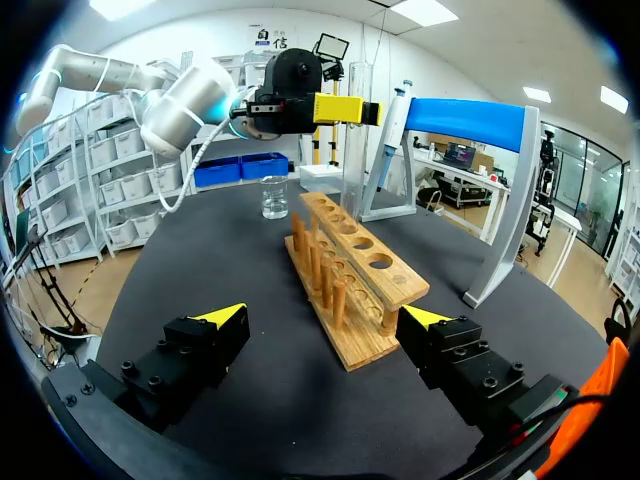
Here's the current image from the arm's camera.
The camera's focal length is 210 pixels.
Measured from the camera, the pipette located at (394, 112) is 12.6 inches away.
The depth of the rack located at (353, 261) is 7.1 inches.
The extra depth of the spot at (489, 196) over the held tube located at (357, 131) is 113.0 inches.
The pipette located at (394, 112) and the rack located at (353, 261) are 11.7 inches apart.
The segment joining the held tube located at (357, 131) and the spot at (489, 196) has a length of 167.6 inches.
In this image, the depth of the spot at (451, 281) is roughly 10.5 inches.
In terms of distance to the camera, between the spot at (322, 294) and the spot at (486, 183) the larger belongs to the spot at (486, 183).
Between the spot at (435, 195) and the spot at (240, 289), the nearer to the camera turns out to be the spot at (240, 289).
